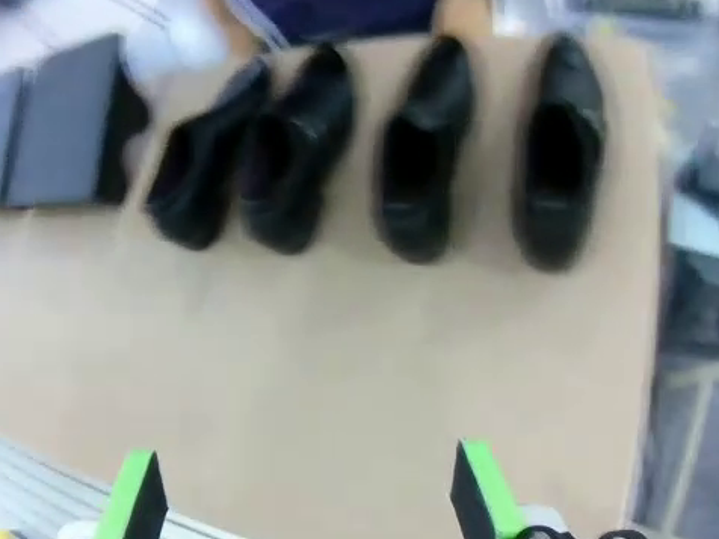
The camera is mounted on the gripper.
What width must the gripper clear to close on the shoes?
6.9 cm
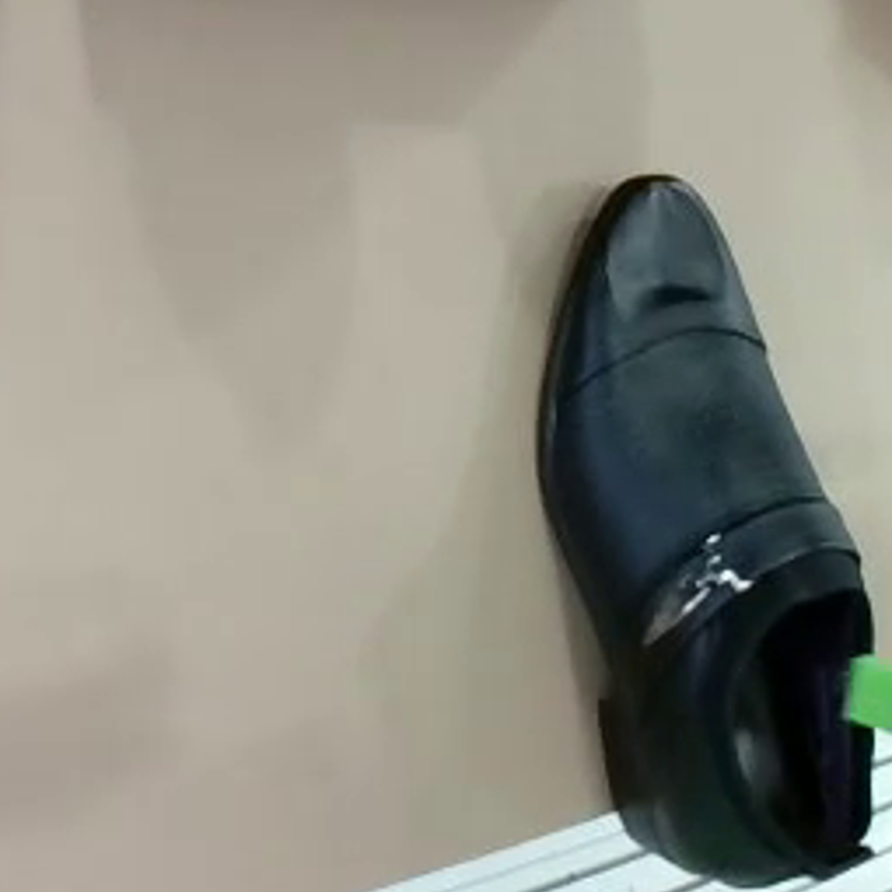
What width must the gripper clear to close on the shoe?
10.2 cm
